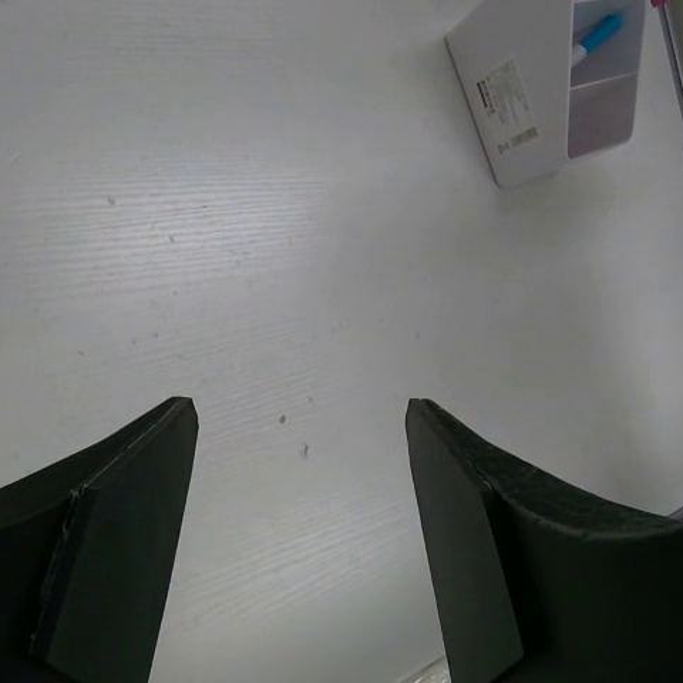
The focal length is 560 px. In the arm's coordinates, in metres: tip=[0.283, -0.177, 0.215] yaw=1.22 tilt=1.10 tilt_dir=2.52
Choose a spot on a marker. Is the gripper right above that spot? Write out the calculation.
Marker: pixel (599, 34)
Going straight down, the gripper lands at: (155, 421)
Error right in the image ~ 0.313 m
Error up in the image ~ 0.299 m
Image right, in the arm's axes = (cos(yaw), sin(yaw)) = (cos(1.22), sin(1.22)) = (0.344, 0.939)
Image up, in the arm's axes = (-sin(yaw), cos(yaw)) = (-0.939, 0.344)
Move = error right * image right + error up * image up = 0.313 * (0.344, 0.939) + 0.299 * (-0.939, 0.344) = (-0.173, 0.397) m
Target = tip + move = (0.283, -0.177) + (-0.173, 0.397) = (0.110, 0.220) m
Distance to move = sqrt((-0.173)**2 + 0.397**2) = 0.433 m
Lined up (within 0.02 m)? 0.433 >= 0.02, so no
